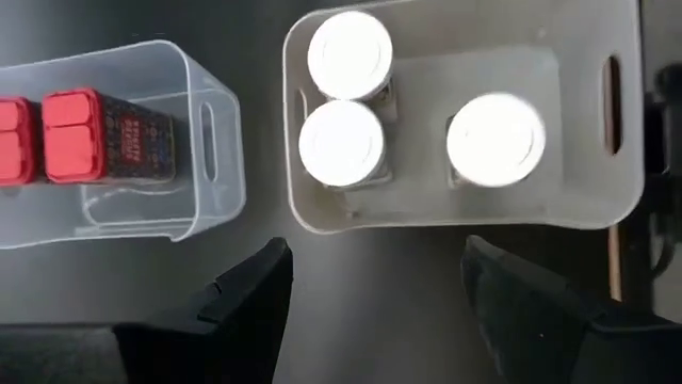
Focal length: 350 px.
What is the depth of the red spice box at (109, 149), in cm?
26.4
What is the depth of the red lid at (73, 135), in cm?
25.0
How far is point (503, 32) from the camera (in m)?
0.263
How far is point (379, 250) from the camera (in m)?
0.295
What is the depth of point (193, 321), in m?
0.058
